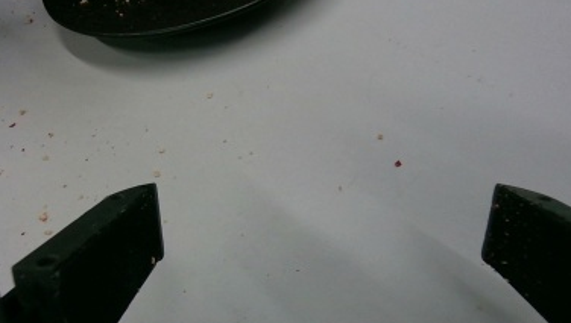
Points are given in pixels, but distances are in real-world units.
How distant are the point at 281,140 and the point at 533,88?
11.7cm

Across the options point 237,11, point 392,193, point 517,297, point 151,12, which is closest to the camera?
point 517,297

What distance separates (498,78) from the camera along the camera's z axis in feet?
0.505

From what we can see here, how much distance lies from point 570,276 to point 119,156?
0.171 m

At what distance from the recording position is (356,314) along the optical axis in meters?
0.107

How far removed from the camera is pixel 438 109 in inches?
5.86

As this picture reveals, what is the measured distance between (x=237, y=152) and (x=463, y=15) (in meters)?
0.148

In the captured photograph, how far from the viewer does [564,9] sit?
0.174 meters

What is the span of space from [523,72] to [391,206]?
3.84 inches

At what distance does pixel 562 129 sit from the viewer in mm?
133

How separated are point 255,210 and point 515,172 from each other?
0.103 m

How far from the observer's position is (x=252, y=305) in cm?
11.4

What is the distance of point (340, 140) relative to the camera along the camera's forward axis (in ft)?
0.484

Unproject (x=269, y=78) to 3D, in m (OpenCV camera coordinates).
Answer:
(-0.009, -0.045, 0.178)

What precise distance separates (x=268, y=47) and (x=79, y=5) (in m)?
0.134

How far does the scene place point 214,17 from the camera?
17.6 centimetres

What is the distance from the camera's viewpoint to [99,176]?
0.515 ft

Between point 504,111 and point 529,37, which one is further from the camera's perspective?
point 529,37

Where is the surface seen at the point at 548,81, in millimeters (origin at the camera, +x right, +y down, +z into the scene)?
(121, -37, 148)

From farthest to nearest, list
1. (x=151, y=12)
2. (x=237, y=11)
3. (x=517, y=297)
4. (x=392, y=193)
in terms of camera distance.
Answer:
(x=151, y=12) > (x=237, y=11) > (x=392, y=193) > (x=517, y=297)

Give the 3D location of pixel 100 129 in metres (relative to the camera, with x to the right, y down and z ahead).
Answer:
(-0.097, -0.017, 0.175)

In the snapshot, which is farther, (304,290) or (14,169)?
(14,169)

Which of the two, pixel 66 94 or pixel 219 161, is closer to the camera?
pixel 219 161
